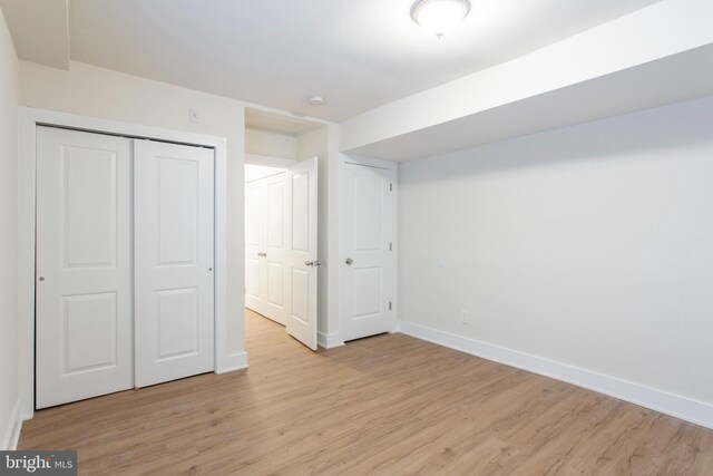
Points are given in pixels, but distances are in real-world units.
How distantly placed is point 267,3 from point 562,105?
2.05 metres

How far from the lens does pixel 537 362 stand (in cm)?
324

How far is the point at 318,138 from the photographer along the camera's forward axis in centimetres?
409

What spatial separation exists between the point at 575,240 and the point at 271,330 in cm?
355

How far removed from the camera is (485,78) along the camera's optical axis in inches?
103

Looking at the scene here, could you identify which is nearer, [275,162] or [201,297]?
[201,297]

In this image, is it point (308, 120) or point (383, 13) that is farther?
point (308, 120)

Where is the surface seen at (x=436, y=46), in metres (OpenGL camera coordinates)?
(0.52, 1.25, -2.33)

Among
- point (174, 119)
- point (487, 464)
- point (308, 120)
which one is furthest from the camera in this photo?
point (308, 120)

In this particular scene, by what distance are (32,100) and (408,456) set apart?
3.37m

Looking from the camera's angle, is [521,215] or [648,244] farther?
[521,215]

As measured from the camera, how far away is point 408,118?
3178mm

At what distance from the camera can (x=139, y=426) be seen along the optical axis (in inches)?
91.7

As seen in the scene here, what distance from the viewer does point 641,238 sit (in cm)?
268

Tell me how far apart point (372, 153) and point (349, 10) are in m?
2.09

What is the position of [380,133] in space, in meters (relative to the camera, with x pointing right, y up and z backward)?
(0.23, 1.02, -3.47)

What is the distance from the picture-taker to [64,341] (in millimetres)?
2590

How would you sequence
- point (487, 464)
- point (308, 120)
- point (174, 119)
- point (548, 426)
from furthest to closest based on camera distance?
point (308, 120)
point (174, 119)
point (548, 426)
point (487, 464)

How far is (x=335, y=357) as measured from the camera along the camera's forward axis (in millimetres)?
3646

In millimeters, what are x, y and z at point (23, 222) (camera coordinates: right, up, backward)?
(-2242, 105, -2400)

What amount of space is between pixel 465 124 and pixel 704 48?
56.4 inches

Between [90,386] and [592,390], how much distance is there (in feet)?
12.8

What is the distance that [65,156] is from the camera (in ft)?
8.45
